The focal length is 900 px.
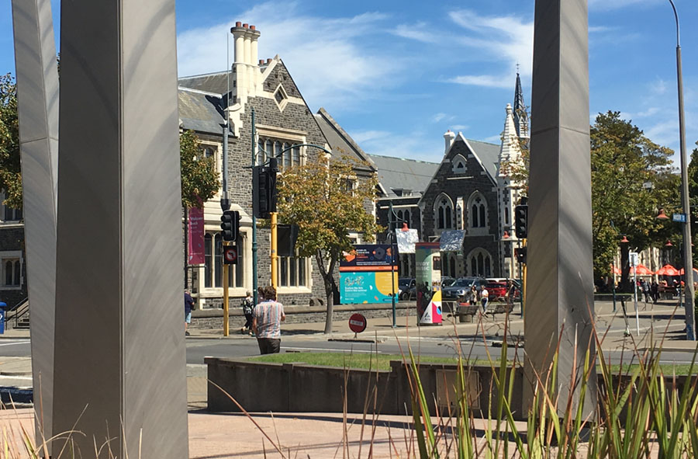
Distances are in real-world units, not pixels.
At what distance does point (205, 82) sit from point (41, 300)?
42211mm

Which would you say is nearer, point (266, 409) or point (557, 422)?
point (557, 422)

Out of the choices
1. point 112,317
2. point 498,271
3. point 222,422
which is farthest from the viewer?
point 498,271

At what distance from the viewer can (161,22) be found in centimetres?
392

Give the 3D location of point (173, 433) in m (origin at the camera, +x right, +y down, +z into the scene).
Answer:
(-0.77, 0.89, 3.92)

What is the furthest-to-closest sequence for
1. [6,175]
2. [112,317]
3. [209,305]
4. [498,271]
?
[498,271] > [209,305] > [6,175] > [112,317]

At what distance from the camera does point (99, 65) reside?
381cm

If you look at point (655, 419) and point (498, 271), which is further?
point (498, 271)

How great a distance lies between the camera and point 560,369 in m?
6.44

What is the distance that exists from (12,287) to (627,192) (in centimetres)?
3000

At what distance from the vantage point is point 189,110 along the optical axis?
41656 mm

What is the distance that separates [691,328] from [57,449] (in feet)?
76.6

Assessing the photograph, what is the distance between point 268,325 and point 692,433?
484 inches

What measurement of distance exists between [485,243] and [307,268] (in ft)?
114

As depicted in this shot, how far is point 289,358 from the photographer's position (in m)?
13.1

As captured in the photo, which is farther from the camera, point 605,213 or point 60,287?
point 605,213

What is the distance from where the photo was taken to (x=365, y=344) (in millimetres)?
26219

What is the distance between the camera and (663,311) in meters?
41.7

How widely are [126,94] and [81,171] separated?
383mm

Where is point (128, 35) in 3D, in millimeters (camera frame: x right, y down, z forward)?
(-930, -817, 3785)

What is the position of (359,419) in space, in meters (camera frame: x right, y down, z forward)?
(0.11, 2.05, 9.69)

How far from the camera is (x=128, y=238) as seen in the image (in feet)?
12.3

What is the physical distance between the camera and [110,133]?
3.79m
